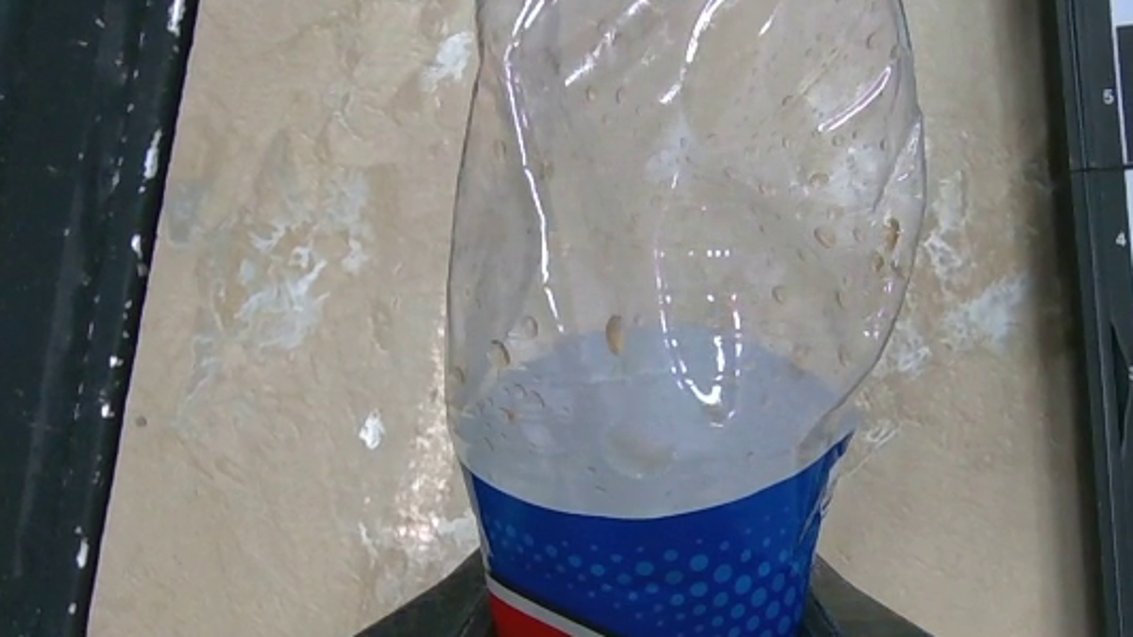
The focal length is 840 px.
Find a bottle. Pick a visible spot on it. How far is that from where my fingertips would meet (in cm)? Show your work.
Where the fingertips would meet: pixel (650, 534), depth: about 14.9 cm
Bottle: pixel (691, 181), depth: about 8.2 cm
Ahead = object depth - fingertip depth = 8.2 - 14.9 = -6.7 cm
Right of the fingertips: about 0.5 cm
Down from the fingertips: about -4.3 cm
Distance = sqrt(ahead^2 + right^2 + down^2) = sqrt((-6.7)^2 + 0.5^2 + (-4.3)^2) = 8.0 cm
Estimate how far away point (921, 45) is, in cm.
23.4
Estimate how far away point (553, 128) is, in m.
0.081
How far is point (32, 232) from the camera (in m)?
0.231
